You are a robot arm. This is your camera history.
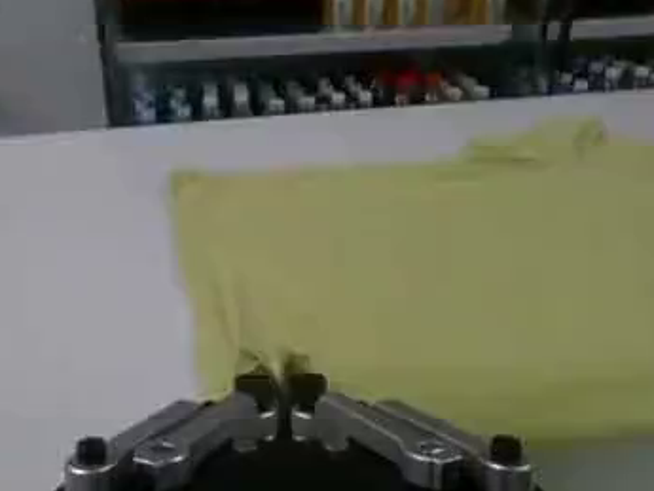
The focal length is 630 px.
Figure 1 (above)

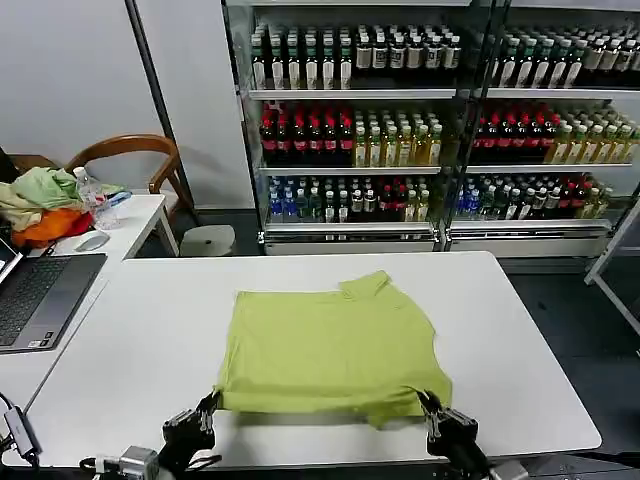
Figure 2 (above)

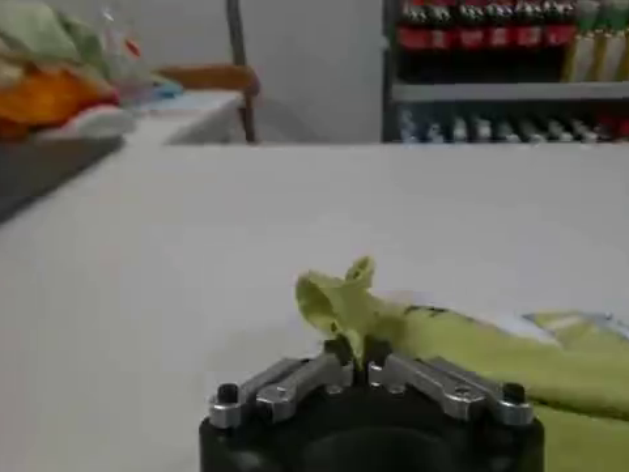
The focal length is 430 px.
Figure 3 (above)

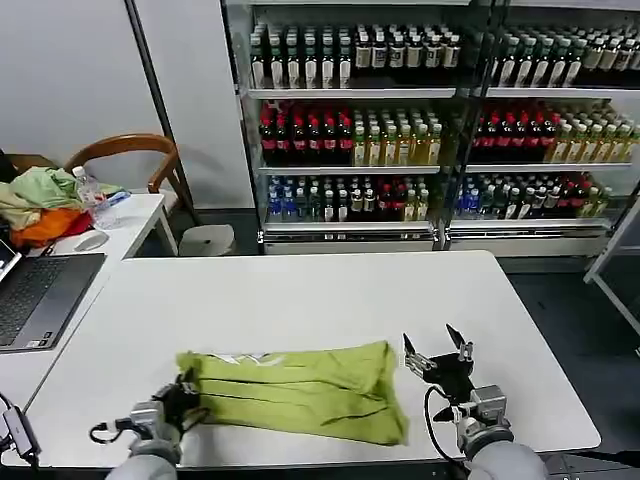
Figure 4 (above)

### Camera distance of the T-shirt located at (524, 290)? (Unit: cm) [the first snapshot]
40.3 cm

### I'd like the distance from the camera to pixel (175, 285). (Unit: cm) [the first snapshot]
38.9 cm

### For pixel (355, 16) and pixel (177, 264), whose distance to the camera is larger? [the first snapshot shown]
pixel (355, 16)

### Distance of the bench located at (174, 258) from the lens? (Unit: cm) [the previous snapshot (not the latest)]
36.4 cm

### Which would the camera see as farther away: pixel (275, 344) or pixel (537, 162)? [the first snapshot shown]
pixel (537, 162)

